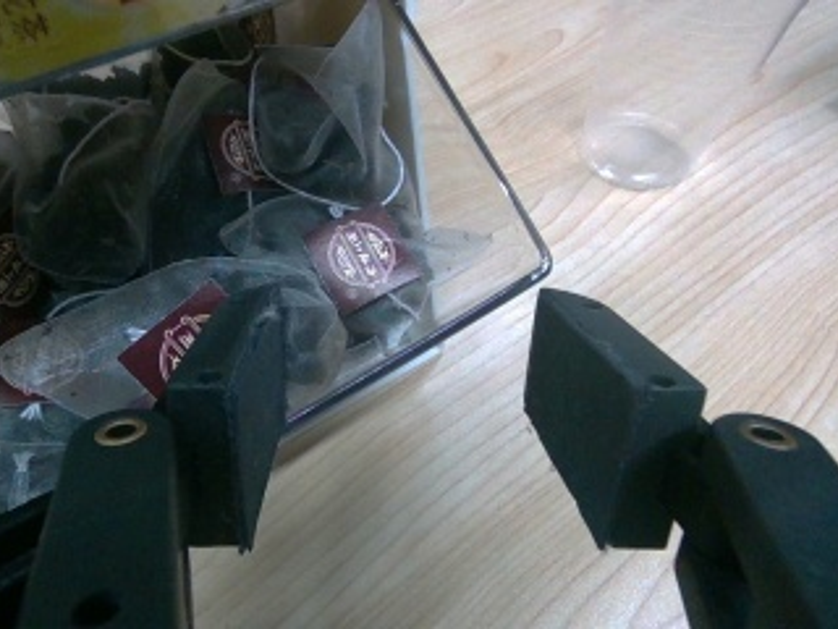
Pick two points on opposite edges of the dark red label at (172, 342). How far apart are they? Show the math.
Actual size ≈ 2.1 cm
Opposite edges: (137, 378), (224, 291)
Size in pixels = sqrt((224 - 137)^2 + (378 - 291)^2) = 123 px
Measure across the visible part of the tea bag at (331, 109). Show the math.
Actual size ≈ 3.0 cm
Opposite edges: (251, 122), (384, 102)
Size in pixels = sqrt((384 - 251)^2 + (122 - 102)^2) = 134 px
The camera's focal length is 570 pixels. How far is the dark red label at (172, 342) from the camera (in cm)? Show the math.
Distance = focal length * actual size / size in pixels = 570 * 2.1 / 123 = 9.7 cm
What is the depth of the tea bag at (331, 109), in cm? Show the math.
Distance = focal length * actual size / size in pixels = 570 * 3.0 / 134 = 12.8 cm
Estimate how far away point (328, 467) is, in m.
0.173
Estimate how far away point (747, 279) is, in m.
0.212
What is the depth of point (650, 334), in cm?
19.9
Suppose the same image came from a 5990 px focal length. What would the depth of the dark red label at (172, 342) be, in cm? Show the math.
Distance = focal length * actual size / size in pixels = 5990 * 2.1 / 123 = 102.3 cm
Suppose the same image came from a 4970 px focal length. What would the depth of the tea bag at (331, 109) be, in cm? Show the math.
Distance = focal length * actual size / size in pixels = 4970 * 3.0 / 134 = 111.3 cm
